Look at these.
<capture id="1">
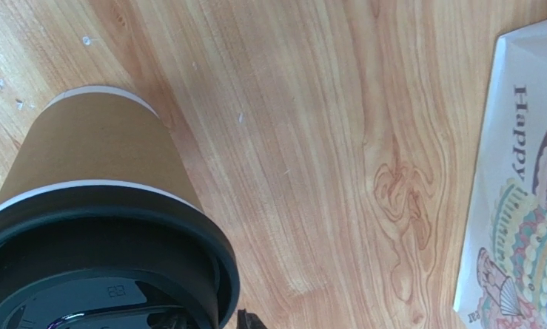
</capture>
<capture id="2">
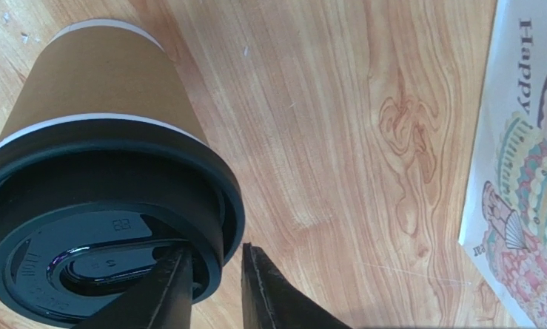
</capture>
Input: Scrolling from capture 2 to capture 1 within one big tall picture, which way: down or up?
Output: Up.
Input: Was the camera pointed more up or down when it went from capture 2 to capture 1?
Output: Up.
